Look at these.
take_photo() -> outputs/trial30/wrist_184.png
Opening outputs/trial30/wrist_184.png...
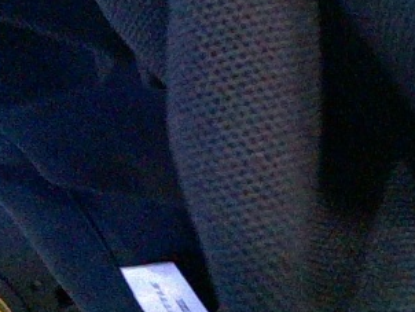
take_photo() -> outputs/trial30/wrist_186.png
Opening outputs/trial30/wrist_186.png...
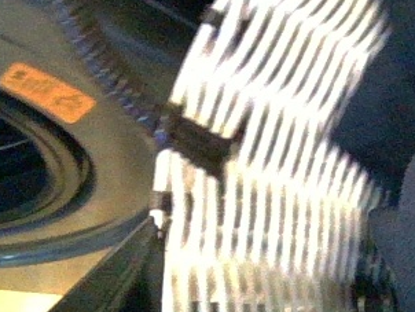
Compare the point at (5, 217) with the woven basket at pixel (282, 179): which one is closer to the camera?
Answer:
the woven basket at pixel (282, 179)
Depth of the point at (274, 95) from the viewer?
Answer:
22.1 centimetres
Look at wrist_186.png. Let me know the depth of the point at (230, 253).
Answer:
20.7 centimetres
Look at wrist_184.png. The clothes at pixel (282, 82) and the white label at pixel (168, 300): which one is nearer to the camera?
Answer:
the clothes
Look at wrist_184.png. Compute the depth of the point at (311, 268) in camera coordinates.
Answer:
6.2 centimetres
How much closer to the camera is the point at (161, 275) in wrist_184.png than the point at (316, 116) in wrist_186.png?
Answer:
3.7 centimetres
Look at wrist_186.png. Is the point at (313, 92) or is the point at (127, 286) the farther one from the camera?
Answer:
the point at (313, 92)
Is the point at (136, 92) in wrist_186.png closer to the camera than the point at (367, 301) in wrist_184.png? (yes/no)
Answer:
no
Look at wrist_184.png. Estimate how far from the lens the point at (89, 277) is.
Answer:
21.2 centimetres
